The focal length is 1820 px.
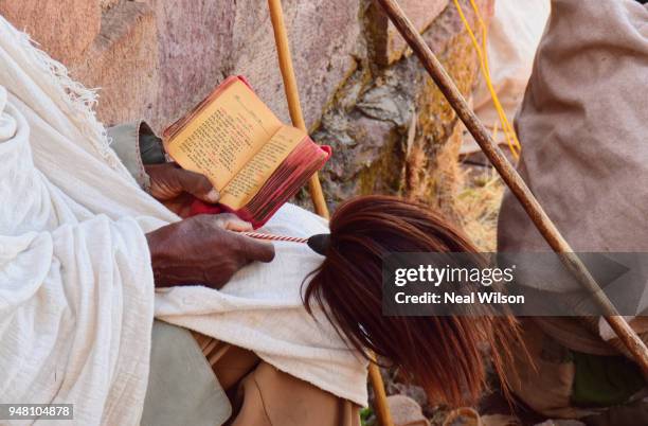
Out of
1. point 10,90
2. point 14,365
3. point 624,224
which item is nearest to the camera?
point 14,365

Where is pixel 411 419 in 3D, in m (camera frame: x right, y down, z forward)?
(0.25, 0.58, 5.11)

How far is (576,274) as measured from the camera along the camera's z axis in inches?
153

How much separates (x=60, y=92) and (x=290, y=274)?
636 mm

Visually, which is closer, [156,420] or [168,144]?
[156,420]

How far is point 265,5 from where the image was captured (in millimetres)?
5637

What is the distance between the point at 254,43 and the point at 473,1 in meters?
1.83

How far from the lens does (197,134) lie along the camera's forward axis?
379cm

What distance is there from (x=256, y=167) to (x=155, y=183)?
0.23 metres

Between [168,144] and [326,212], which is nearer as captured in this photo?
[168,144]

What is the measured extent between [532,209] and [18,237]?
1239mm

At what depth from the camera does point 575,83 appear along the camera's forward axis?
504cm

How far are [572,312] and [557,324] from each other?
29 cm

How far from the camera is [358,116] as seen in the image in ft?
22.1

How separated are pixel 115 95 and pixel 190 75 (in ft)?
2.10

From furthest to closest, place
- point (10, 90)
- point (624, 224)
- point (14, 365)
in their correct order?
point (624, 224) > point (10, 90) > point (14, 365)

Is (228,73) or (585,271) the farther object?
(228,73)

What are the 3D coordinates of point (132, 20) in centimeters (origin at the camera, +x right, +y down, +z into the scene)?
(-47, -47, 445)

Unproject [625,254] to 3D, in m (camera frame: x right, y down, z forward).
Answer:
(0.79, 0.11, 4.75)

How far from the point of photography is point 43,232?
10.4 feet

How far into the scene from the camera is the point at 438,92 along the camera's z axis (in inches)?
296

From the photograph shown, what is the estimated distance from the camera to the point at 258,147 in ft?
12.6

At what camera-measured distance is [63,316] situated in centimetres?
303
